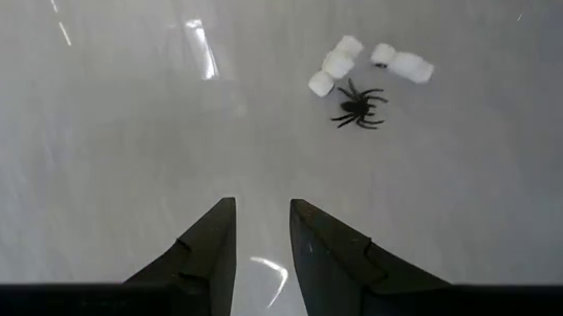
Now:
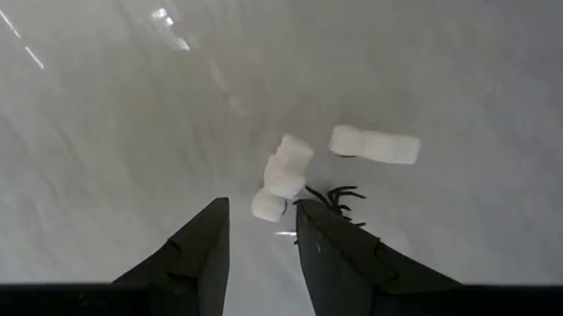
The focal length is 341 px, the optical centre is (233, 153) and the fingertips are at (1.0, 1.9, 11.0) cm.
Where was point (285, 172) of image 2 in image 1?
[340, 56]
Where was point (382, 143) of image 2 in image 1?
[409, 58]
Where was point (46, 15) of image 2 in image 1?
out of view
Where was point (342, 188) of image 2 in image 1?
[372, 91]
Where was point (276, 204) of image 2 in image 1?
[328, 81]
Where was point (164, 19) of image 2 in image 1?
out of view
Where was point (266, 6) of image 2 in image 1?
out of view
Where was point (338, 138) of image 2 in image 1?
[379, 49]
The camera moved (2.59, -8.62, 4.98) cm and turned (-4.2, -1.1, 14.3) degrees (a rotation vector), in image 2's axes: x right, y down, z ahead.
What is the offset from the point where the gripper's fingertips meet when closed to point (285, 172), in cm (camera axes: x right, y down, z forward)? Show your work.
Same point in image 1: (340, 56)
Lens distortion: small
Corrected for the turn = (340, 56) rotated by (4.2, 1.1, -14.3) degrees = (319, 3)
Disparity in y = 3 - 172 = -169 px
Pixels from centre = 3 - 153 = -150 px
Depth = (focal length × move down - pixels from centre × move ahead) / disparity = (341 × (-8.62) - (-150) × 4.98) / (-169) = (-2939.42 - (-747)) / (-169) = -2192.42 / (-169) = 13.0 cm
Right of the camera = (x - centre x) × depth / focal length = (285 - 233) × 13.0 / 341 = 2.0 cm
Down from the camera = (y - centre y) × depth / focal length = (172 - 153) × 13.0 / 341 = 0.7 cm
From the fingertips = (right, down, depth) - fingertips = (2.0, 0.7, 13.0) - (1.0, 1.9, 11.0) = (1.0, -1.2, 2.0) cm
Between the fingers? no
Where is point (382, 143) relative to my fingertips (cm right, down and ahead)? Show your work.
Same point in image 1: (409, 58)
Lens distortion: small
Corrected for the turn = (409, 58) rotated by (4.2, 1.1, -14.3) degrees = (389, -14)
Disparity in y = -14 - 143 = -157 px
Pixels from centre = -14 - 153 = -167 px
Depth = (focal length × move down - pixels from centre × move ahead) / disparity = (341 × (-8.62) - (-167) × 4.98) / (-157) = (-2939.42 - (-831.66)) / (-157) = -2107.76 / (-157) = 13.4 cm
Right of the camera = (x - centre x) × depth / focal length = (382 - 233) × 13.4 / 341 = 5.9 cm
Down from the camera = (y - centre y) × depth / focal length = (143 - 153) × 13.4 / 341 = -0.4 cm
From the fingertips = (right, down, depth) - fingertips = (5.9, -0.4, 13.4) - (1.0, 1.9, 11.0) = (4.9, -2.3, 2.4) cm
Between the fingers? no
